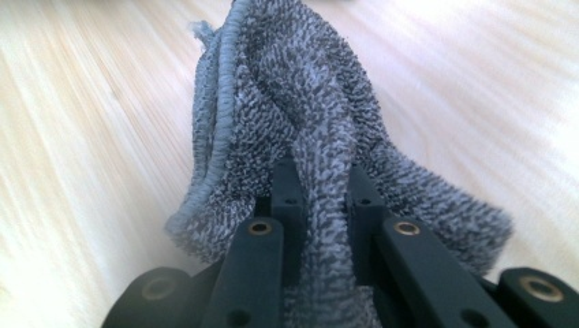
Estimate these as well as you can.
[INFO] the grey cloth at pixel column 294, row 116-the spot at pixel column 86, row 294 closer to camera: The grey cloth at pixel column 294, row 116
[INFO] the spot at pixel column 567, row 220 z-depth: 12.4 cm
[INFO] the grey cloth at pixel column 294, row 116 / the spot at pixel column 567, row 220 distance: 12.5 cm
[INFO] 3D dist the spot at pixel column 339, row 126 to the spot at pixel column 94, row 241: 11.5 cm
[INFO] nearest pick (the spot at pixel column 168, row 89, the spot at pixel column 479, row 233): The spot at pixel column 479, row 233
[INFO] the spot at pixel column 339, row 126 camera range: 8.9 cm
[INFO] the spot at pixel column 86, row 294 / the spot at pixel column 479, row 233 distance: 14.4 cm
